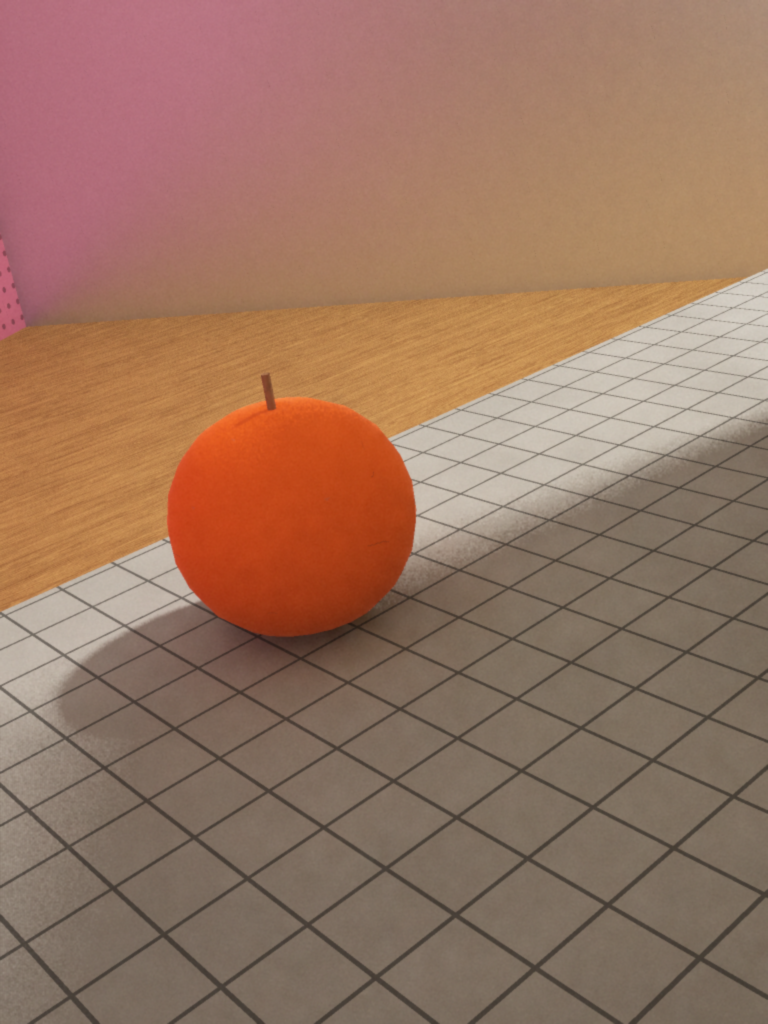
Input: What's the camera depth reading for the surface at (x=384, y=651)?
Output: 0.33 m
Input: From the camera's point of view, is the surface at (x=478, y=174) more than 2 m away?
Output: Yes
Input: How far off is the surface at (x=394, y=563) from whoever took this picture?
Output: 0.33 m
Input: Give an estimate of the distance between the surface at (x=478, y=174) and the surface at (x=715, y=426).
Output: 2.94 m
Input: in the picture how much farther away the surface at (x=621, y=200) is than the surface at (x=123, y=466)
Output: 0.66 m
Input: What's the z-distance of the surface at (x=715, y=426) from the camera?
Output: 0.44 m
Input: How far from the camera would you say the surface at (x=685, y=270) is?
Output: 3.19 m
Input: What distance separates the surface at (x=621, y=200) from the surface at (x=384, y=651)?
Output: 3.03 m
